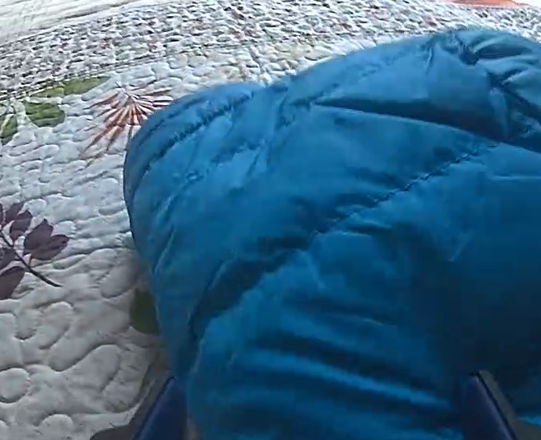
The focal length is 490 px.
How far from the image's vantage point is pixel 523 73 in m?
0.153

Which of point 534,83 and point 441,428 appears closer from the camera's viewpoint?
point 441,428

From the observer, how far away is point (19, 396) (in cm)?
20.5

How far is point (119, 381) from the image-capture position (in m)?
0.209

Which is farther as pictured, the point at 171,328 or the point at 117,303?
the point at 117,303

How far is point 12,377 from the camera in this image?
0.212 metres

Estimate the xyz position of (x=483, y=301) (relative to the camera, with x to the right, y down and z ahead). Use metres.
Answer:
(0.057, 0.021, 0.122)

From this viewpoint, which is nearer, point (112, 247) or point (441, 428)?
point (441, 428)

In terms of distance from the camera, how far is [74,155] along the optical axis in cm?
34.1

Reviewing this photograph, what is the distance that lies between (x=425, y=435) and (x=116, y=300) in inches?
7.07

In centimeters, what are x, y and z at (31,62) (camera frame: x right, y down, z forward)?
(-25.8, -17.2, 46.8)

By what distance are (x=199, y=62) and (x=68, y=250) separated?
0.760 feet

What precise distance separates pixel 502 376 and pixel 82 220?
0.253 meters

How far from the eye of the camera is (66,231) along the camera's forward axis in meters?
0.284

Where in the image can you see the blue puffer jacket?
(481, 257)

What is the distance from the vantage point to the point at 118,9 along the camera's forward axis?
1.911ft

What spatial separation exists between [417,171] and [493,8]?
2.048ft

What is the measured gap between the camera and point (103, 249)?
10.64 inches
